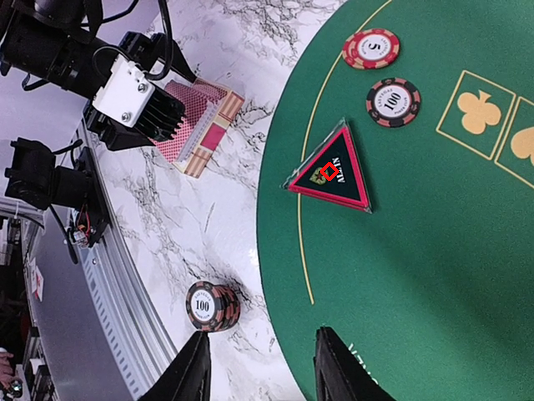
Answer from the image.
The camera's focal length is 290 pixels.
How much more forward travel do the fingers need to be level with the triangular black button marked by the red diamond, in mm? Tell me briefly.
124 millimetres more.
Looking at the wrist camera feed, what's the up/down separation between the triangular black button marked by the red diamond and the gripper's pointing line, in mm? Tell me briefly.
18 millimetres up relative to the gripper axis.
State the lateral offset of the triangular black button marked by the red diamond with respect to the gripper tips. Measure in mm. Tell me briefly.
Best guess: 48 millimetres right.
